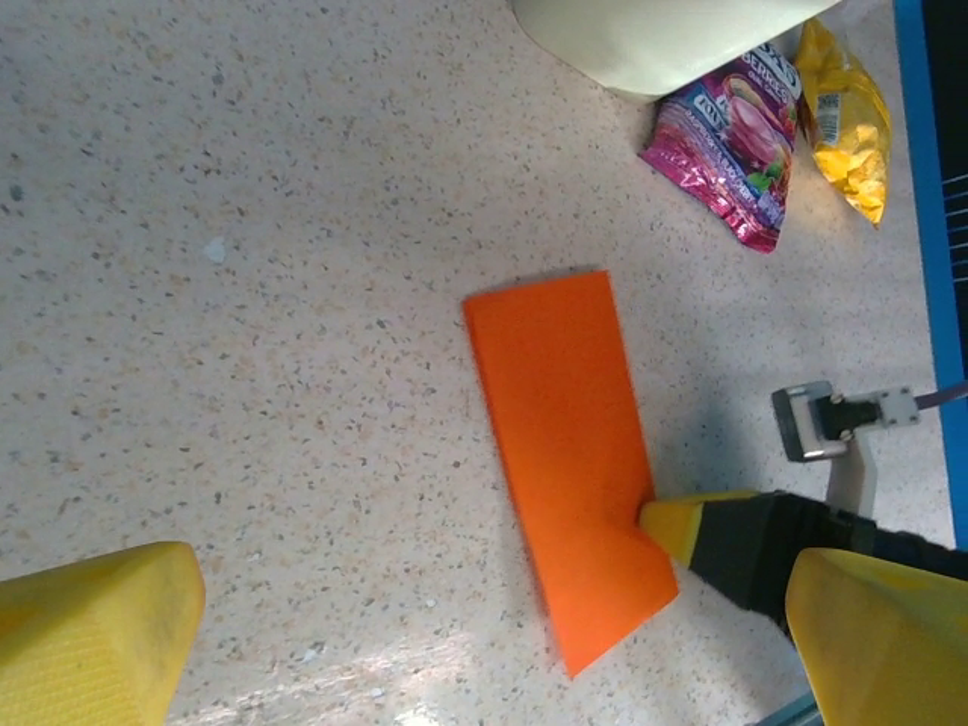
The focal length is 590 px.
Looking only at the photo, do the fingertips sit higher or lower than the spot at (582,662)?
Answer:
Higher.
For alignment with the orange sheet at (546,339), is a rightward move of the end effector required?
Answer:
Yes.
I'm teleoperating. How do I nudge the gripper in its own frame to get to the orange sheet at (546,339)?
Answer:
Right by 2.8 cm, down by 5.9 cm, forward by 21.7 cm.
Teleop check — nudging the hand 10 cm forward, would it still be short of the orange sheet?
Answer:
Yes.
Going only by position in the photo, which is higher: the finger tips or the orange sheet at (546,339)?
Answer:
The orange sheet at (546,339).
